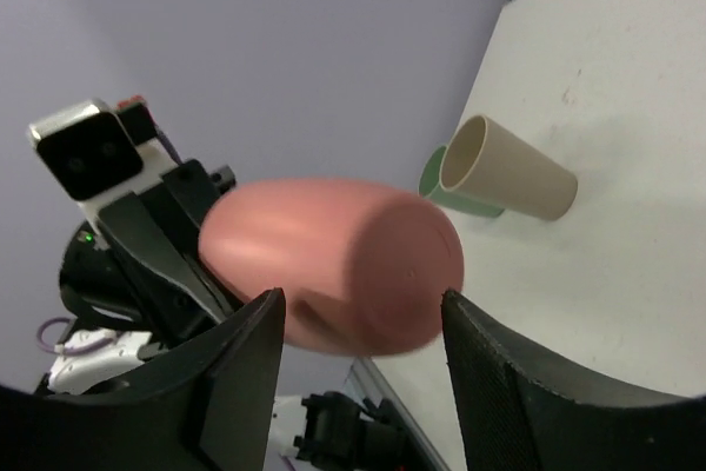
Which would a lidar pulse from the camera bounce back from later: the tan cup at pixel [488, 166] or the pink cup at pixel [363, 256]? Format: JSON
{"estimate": "the tan cup"}
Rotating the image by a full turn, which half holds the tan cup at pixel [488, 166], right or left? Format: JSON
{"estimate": "right"}
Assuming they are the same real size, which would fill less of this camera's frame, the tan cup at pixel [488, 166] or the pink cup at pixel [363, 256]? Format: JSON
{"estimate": "the tan cup"}
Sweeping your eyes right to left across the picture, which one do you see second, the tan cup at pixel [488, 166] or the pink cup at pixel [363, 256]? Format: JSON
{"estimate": "the pink cup"}
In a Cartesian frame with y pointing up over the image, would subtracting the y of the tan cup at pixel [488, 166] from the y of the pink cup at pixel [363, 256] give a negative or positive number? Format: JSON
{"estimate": "negative"}
